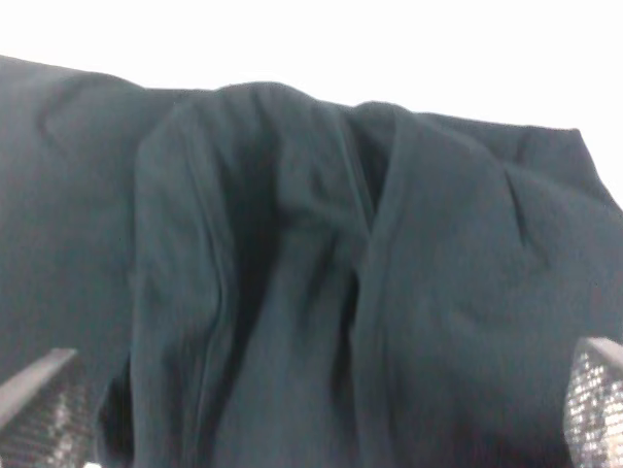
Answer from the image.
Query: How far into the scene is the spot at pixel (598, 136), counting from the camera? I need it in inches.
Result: about 10.9 inches
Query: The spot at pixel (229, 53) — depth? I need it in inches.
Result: about 10.9 inches
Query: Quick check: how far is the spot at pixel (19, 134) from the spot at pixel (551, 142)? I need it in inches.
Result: about 9.0 inches
